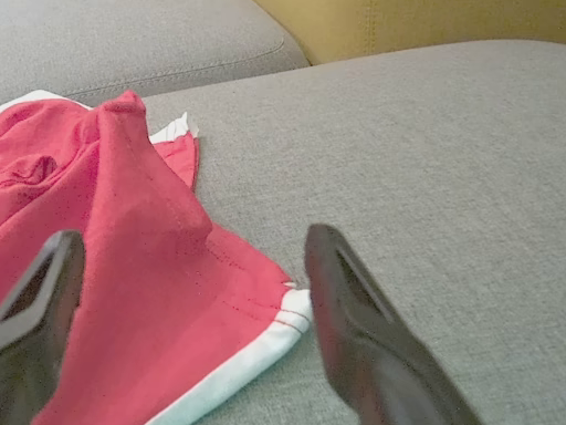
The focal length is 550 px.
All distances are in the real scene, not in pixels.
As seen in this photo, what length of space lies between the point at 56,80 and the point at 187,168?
1.159 ft

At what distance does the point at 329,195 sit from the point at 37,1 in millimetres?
713

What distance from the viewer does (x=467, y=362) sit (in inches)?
7.86

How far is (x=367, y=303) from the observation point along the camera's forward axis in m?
0.090

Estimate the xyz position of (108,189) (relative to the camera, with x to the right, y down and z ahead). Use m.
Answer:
(-0.065, -0.008, 0.197)

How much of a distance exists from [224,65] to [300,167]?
0.338 metres

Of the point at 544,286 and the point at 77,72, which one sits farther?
the point at 77,72

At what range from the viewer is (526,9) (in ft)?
2.013

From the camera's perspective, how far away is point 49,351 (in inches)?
3.06

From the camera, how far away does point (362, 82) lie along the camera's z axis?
41.3cm

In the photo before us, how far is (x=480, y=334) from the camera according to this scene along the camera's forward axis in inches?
8.23

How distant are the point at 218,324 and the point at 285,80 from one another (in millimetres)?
282

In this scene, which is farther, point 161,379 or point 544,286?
point 544,286

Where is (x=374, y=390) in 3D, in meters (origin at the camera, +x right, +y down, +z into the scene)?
(0.012, 0.024, 0.079)

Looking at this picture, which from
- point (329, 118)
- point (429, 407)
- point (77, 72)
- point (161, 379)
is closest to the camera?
point (429, 407)

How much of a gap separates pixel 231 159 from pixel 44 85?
1.167 ft

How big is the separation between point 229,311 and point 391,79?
265 mm

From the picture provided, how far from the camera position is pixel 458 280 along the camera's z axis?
230 mm

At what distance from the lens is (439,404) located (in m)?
0.072

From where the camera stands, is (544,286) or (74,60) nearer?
(544,286)

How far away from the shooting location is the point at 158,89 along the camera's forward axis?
581mm

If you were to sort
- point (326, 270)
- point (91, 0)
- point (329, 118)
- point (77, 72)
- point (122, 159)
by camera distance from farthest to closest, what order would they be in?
1. point (91, 0)
2. point (77, 72)
3. point (329, 118)
4. point (122, 159)
5. point (326, 270)

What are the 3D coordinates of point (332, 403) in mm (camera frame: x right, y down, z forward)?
(15, 63, 185)
